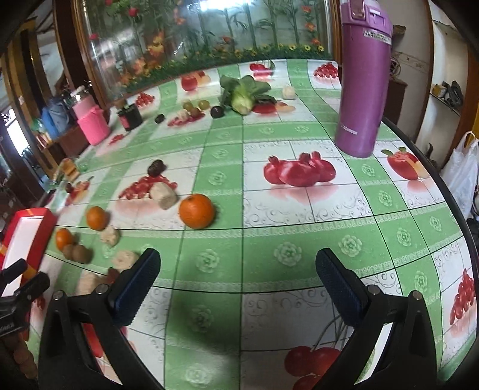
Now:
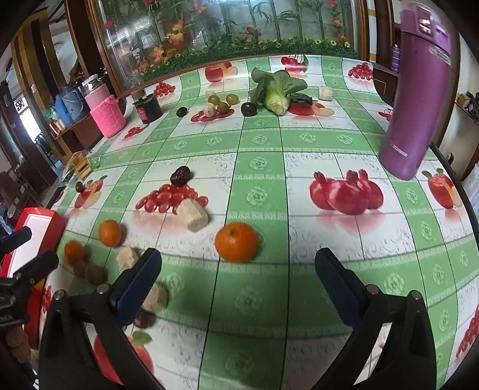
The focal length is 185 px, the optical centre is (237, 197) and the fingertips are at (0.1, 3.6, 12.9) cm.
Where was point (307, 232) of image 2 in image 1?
[259, 203]
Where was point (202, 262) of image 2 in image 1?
[170, 232]
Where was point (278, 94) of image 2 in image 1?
[242, 96]
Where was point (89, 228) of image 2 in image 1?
[77, 220]
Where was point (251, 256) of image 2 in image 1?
[209, 223]
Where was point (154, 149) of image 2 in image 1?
[135, 151]
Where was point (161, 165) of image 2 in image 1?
[140, 163]
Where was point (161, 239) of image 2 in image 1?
[138, 219]
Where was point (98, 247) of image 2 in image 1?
[85, 233]
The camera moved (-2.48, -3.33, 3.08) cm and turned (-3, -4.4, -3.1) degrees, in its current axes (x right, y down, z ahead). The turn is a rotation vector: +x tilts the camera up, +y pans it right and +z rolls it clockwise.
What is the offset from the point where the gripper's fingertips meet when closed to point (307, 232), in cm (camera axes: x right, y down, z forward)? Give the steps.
Match in image 1: (259, 203)
Lens distortion: too large to triangulate
Estimated depth ≈ 15.0 cm
Right of the camera ≈ 6.0 cm
Down from the camera ≈ 3.0 cm
From the fingertips = (right, down, depth) - fingertips = (6.0, 3.0, 15.0) - (0.1, 3.6, 12.9) = (5.9, -0.6, 2.1) cm
Between the fingers? no
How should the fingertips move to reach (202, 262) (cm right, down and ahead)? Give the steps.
Match in image 1: (170, 232)
Lens distortion: small
Without the rotation = (170, 232) rotated by (3, 4.4, 3.1) degrees = (185, 218)
Disparity in y = 218 - 262 = -44 px
Pixels from centre = 218 - 197 = 21 px
Depth = (focal length × move down - pixels from centre × move ahead) / disparity = (185 × (-3.33) - 21 × 3.08) / (-44) = (-616.05 - 64.68) / (-44) = -680.73 / (-44) = 15.5 cm
Right of the camera ≈ -3.1 cm
Down from the camera ≈ 5.7 cm
From the fingertips = (right, down, depth) - fingertips = (-3.1, 5.7, 15.5) - (0.1, 3.6, 12.9) = (-3.2, 2.1, 2.6) cm
Between the fingers? no
